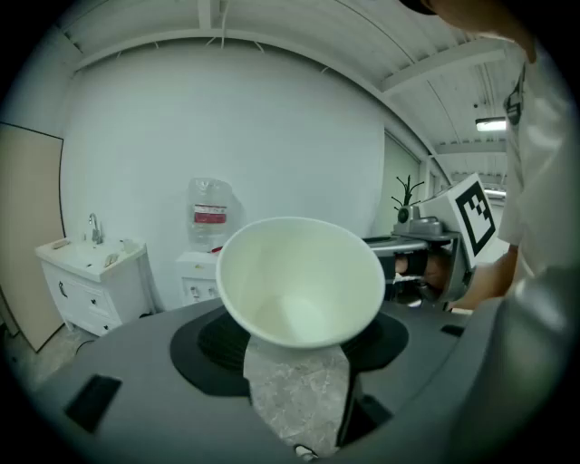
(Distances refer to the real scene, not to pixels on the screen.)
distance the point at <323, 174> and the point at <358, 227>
65.9 centimetres

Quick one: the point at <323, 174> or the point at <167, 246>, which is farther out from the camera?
The point at <323, 174>

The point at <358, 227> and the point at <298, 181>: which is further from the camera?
The point at <358, 227>

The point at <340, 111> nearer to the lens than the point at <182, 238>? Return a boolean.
False

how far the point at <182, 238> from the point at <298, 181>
96.5 centimetres

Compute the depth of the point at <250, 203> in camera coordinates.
94.7 centimetres

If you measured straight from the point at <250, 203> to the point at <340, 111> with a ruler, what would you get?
120.6 centimetres

